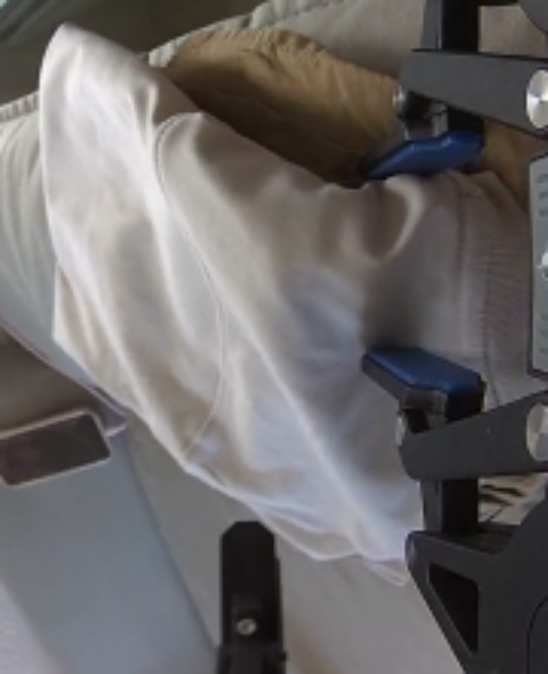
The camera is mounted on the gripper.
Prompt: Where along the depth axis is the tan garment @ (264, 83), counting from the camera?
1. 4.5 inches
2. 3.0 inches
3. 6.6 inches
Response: 3

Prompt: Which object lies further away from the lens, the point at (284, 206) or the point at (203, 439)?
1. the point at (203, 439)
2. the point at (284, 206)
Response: 1

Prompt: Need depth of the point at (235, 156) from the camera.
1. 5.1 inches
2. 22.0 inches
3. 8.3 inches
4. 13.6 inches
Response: 1

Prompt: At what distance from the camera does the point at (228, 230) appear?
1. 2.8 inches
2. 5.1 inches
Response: 2

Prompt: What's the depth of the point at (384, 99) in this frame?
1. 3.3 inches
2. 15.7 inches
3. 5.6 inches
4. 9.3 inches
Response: 3

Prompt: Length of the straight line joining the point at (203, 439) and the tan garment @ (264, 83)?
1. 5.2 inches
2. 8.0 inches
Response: 1

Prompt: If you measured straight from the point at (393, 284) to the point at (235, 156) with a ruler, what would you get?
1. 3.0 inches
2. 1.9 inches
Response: 2

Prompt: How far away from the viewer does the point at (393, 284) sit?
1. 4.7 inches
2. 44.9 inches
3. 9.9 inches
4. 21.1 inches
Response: 1

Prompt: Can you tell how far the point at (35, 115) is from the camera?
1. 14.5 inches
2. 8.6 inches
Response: 1

